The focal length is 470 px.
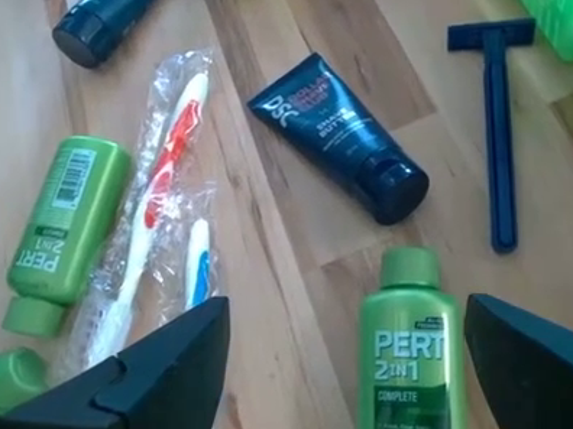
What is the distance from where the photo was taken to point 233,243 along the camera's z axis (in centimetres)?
21.8

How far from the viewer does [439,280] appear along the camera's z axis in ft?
0.565

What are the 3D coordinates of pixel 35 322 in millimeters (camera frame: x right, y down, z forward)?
(-110, 48, 210)

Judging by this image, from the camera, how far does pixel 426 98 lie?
8.64 inches

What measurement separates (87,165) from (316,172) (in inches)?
4.30

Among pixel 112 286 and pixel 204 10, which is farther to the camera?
pixel 204 10

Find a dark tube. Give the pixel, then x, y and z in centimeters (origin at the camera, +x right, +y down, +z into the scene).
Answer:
[337, 136], at (2.2, -3.3, 20.0)

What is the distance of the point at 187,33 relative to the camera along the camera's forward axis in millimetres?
278

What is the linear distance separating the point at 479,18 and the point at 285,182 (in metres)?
0.125

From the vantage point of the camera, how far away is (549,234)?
181mm

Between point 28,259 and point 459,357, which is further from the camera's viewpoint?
point 28,259

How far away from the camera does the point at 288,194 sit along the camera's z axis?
220mm

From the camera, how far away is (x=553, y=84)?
20.4 cm

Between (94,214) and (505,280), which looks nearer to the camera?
(505,280)

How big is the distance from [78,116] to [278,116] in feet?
0.407

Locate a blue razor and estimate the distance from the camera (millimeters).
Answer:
[498, 130], 194 millimeters

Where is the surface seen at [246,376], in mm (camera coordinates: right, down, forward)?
(-16, 67, 193)

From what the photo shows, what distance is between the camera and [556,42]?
0.666 feet

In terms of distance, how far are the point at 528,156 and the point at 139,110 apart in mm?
199
